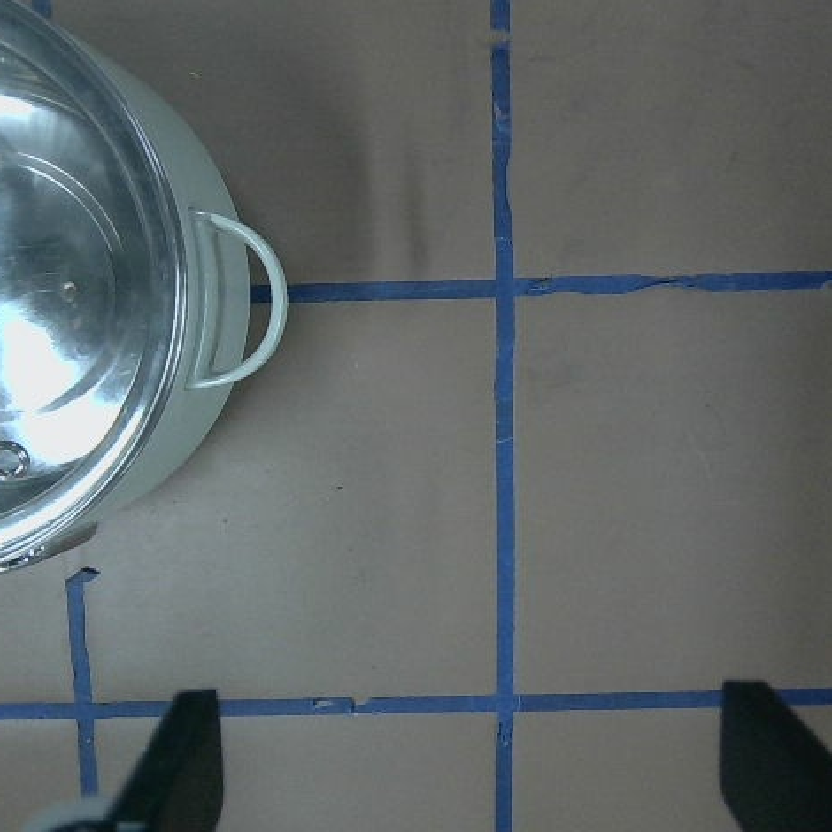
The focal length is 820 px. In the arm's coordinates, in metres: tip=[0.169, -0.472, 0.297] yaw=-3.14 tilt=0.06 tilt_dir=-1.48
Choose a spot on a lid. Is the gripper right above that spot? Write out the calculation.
Lid: pixel (7, 269)
Where the gripper would land: (430, 481)
Error right in the picture: about -0.210 m
Error up in the picture: about 0.116 m
Picture right, in the arm's axes = (cos(yaw), sin(yaw)) = (cos(-3.14), sin(-3.14)) = (-1.000, -0.002)
Picture up, in the arm's axes = (-sin(yaw), cos(yaw)) = (0.002, -1.000)
Move = error right * picture right + error up * picture up = -0.210 * (-1.000, -0.002) + 0.116 * (0.002, -1.000) = (0.210, -0.116) m
Goal = tip + move = (0.169, -0.472) + (0.210, -0.116) = (0.379, -0.588) m
Distance to move = sqrt(0.210^2 + (-0.116)^2) = 0.240 m
Lined up (within 0.02 m)? 0.240 >= 0.02, so no
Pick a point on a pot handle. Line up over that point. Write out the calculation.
Pot handle: pixel (225, 225)
Where the gripper would land: (430, 481)
Error right in the picture: about -0.082 m
Error up in the picture: about 0.122 m
Picture right, in the arm's axes = (cos(yaw), sin(yaw)) = (cos(-3.14), sin(-3.14)) = (-1.000, -0.002)
Picture up, in the arm's axes = (-sin(yaw), cos(yaw)) = (0.002, -1.000)
Move = error right * picture right + error up * picture up = -0.082 * (-1.000, -0.002) + 0.122 * (0.002, -1.000) = (0.082, -0.122) m
Goal = tip + move = (0.169, -0.472) + (0.082, -0.122) = (0.251, -0.594) m
Distance to move = sqrt(0.082^2 + (-0.122)^2) = 0.147 m
Already lined up (within 0.02 m)? 0.147 >= 0.02, so no
